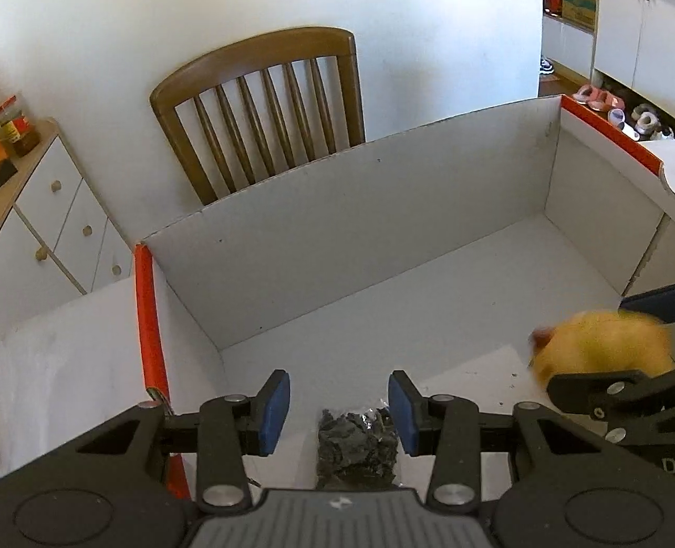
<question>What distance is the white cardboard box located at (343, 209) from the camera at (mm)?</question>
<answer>219 millimeters</answer>
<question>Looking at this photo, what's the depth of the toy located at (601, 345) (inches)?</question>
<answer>5.5 inches</answer>
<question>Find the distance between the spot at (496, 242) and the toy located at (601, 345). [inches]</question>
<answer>5.8 inches</answer>
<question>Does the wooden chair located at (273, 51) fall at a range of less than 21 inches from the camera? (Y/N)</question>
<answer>N</answer>
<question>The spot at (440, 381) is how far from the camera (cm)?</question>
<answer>21.8 centimeters</answer>
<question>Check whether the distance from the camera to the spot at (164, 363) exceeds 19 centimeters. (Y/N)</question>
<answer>N</answer>
